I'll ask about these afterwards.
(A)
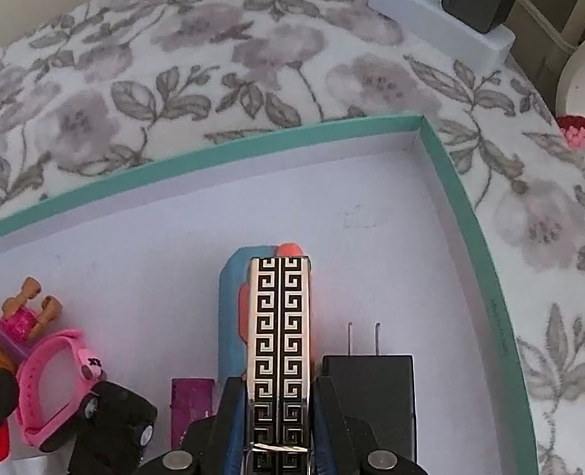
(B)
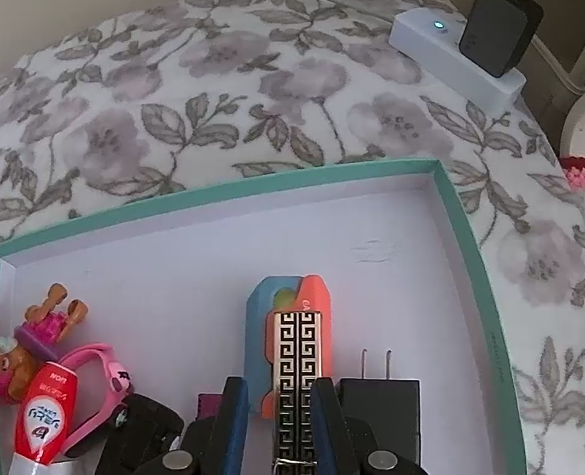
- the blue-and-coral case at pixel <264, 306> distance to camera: 18 centimeters.
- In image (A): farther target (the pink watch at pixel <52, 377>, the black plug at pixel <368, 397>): The pink watch.
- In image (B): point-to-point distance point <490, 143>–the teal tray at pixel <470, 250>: 12 centimeters.
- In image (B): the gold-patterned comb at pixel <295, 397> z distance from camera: 14 centimeters.
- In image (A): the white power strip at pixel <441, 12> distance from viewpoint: 23 centimeters.
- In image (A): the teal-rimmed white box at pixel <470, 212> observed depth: 17 centimeters.
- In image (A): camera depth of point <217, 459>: 7 centimeters.
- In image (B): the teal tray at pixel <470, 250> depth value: 19 centimeters.
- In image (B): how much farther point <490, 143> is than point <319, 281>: 7 centimeters.
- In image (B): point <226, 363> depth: 19 centimeters.
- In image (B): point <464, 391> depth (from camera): 18 centimeters.
